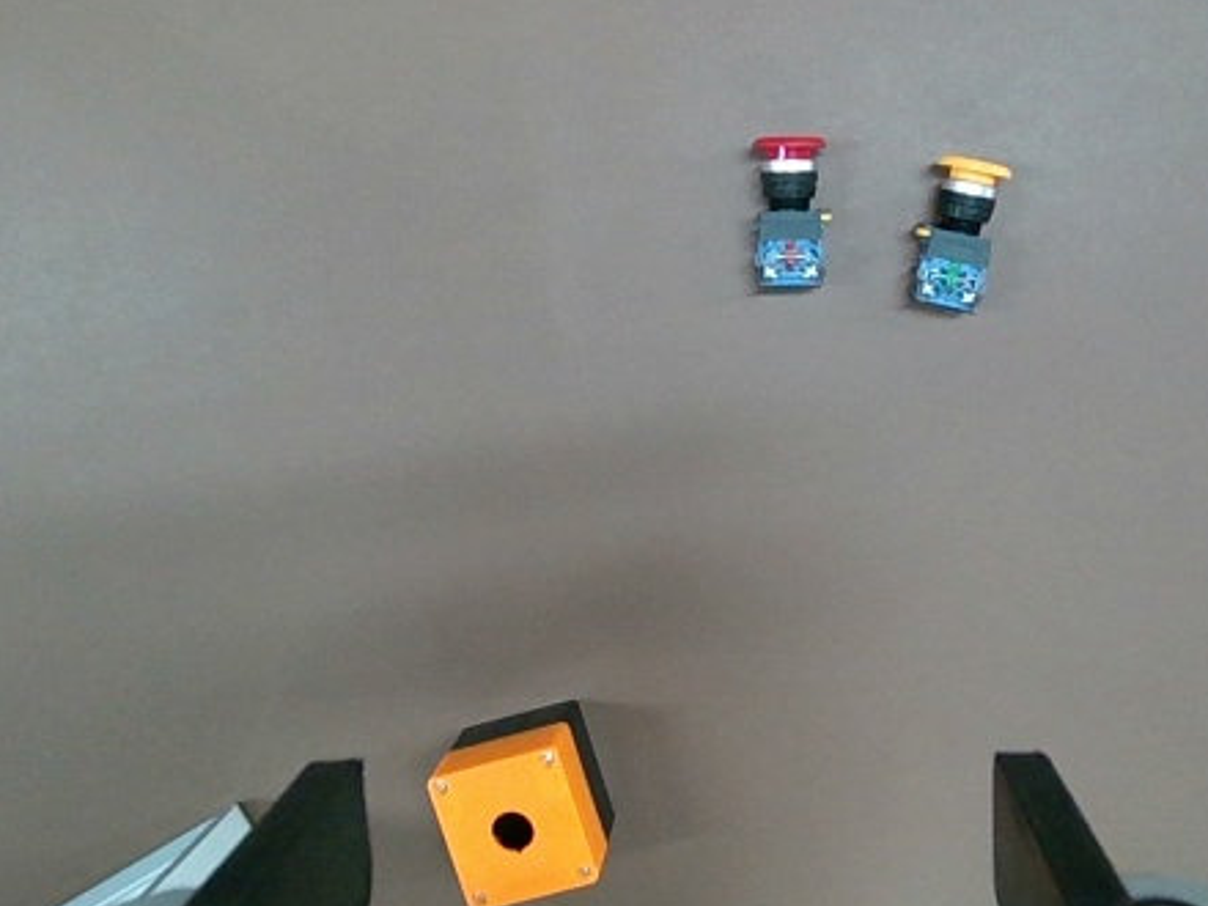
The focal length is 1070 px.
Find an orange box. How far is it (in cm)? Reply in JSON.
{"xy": [520, 803], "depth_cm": 54.4}
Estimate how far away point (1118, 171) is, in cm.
56.4
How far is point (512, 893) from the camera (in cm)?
54.9
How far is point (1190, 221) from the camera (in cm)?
56.6
